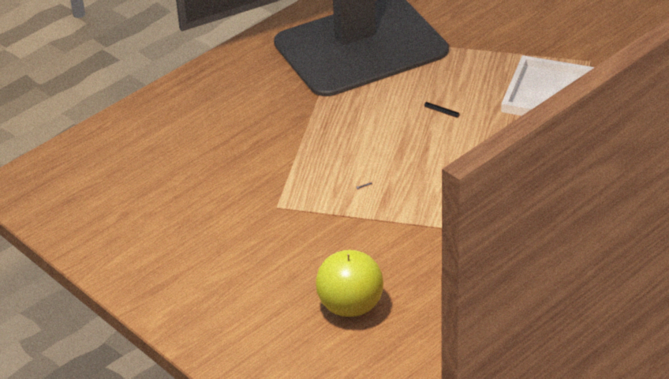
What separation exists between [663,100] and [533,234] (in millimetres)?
183

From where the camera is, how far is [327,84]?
2.429 metres

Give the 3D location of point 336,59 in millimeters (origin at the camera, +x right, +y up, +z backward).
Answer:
(3, 187, -2472)

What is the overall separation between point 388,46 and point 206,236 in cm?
45.7

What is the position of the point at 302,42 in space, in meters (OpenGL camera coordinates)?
(-0.047, 0.215, -2.508)

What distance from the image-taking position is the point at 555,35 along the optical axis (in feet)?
8.256

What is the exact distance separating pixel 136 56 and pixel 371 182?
1555 millimetres

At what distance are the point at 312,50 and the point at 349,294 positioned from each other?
555 mm

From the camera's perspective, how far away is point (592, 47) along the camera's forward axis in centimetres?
249.1

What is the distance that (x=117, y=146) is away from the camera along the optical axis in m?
2.361

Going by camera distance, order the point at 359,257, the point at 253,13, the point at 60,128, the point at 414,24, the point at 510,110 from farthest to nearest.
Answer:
1. the point at 253,13
2. the point at 60,128
3. the point at 414,24
4. the point at 510,110
5. the point at 359,257

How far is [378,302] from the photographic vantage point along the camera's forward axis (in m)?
2.111

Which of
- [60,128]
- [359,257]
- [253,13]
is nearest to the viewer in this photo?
[359,257]

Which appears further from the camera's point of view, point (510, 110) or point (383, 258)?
point (510, 110)

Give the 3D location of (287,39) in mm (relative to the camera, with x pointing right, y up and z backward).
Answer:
(-69, 219, -2514)

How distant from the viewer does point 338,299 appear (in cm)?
204.9

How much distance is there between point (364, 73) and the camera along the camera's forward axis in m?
2.444

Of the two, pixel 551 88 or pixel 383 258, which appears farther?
pixel 551 88

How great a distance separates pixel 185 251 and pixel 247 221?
95 millimetres

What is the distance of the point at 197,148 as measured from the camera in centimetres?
235.0

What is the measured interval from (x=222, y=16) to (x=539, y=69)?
460 mm

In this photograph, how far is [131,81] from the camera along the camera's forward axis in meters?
3.657
